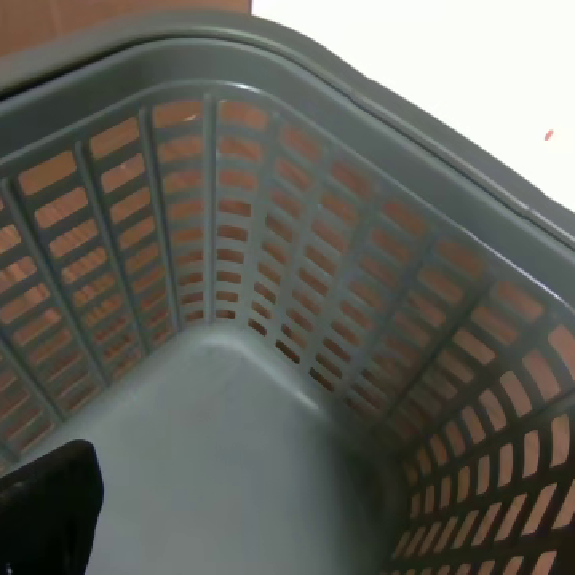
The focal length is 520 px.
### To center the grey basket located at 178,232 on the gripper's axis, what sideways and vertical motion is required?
To line the gripper up with the grey basket located at 178,232 in its own frame, it should move 3.9 in to the left and 1.3 in down.

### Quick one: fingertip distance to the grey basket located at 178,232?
The fingertips are 9.6 in from the grey basket located at 178,232.

